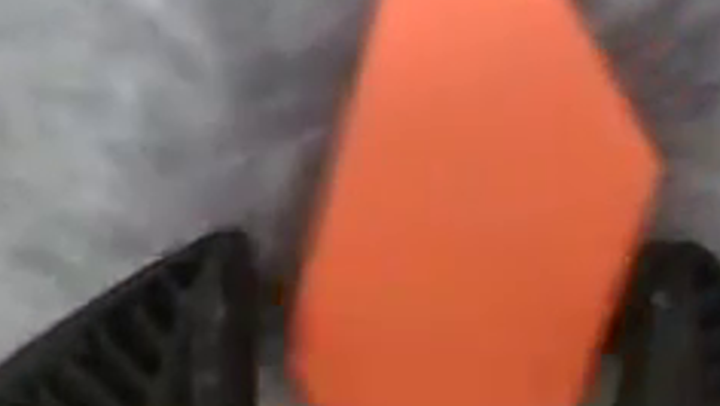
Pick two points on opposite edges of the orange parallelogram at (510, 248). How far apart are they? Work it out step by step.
Real size ~ 2.6 cm
Edges: (318, 193), (625, 282)
Size in the image = sqrt((625 - 318)**2 + (282 - 193)**2) = 320 px
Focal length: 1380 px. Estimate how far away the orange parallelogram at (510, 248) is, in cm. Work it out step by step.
Depth = focal length * real size / size in the image = 1380 * 2.6 / 320 = 11.2 cm
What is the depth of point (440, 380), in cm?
11.7
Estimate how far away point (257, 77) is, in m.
0.12
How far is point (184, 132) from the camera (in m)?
0.12
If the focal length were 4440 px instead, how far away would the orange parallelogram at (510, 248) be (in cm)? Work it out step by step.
Depth = focal length * real size / size in the image = 4440 * 2.6 / 320 = 36.1 cm
